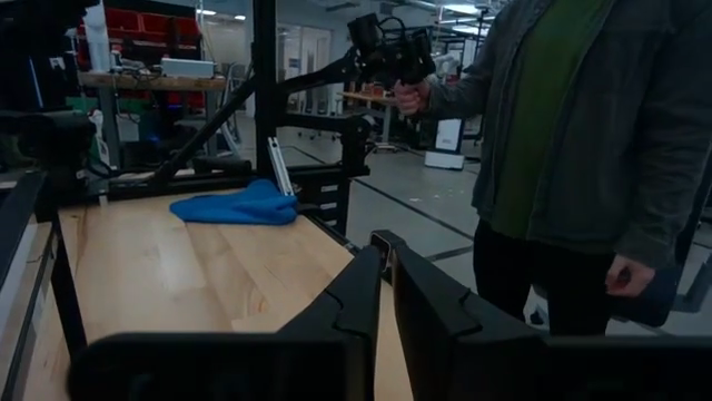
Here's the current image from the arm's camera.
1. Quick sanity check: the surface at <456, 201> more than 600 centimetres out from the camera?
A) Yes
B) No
B
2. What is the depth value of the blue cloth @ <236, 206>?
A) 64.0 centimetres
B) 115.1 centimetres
A
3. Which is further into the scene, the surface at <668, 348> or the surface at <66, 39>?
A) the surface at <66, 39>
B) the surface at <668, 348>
A
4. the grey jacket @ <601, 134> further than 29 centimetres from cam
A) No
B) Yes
B
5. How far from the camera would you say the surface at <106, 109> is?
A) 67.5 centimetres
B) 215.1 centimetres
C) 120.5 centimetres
B
